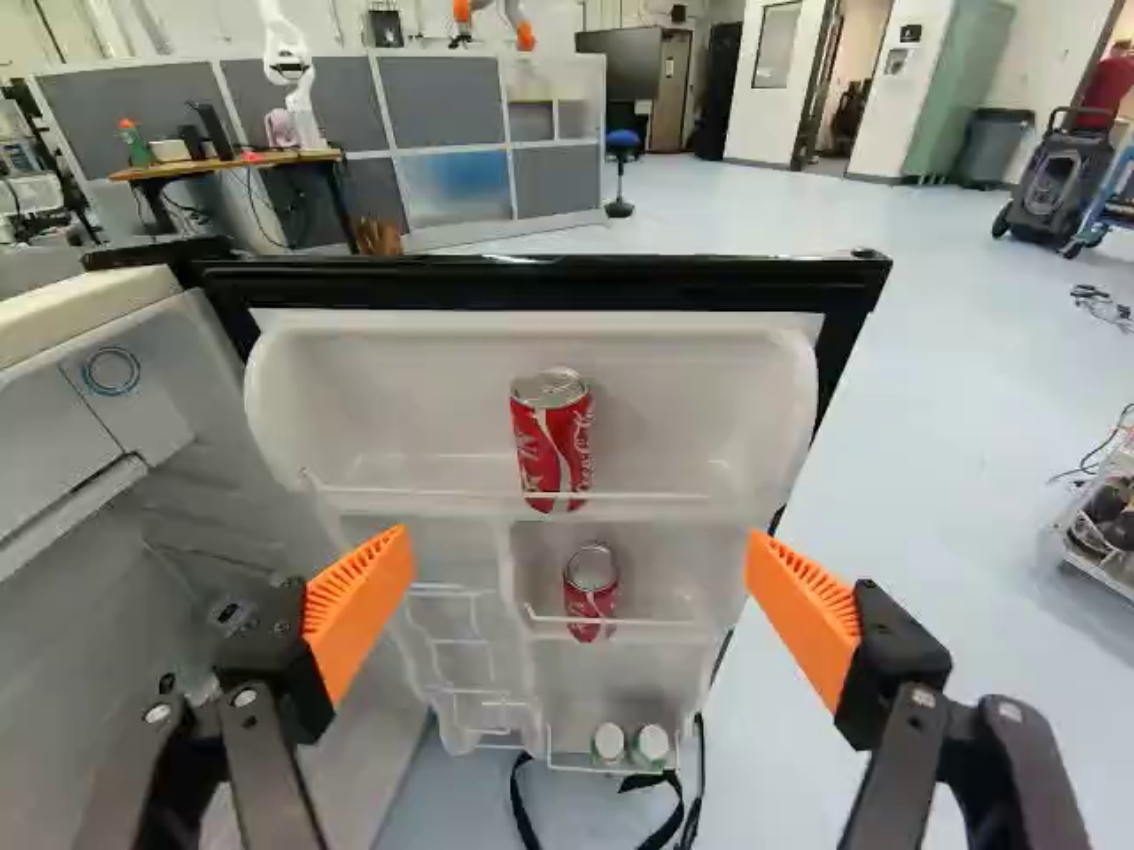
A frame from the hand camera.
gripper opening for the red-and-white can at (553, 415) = 1.9 inches
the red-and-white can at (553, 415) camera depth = 10.9 inches
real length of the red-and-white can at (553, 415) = 4.1 inches
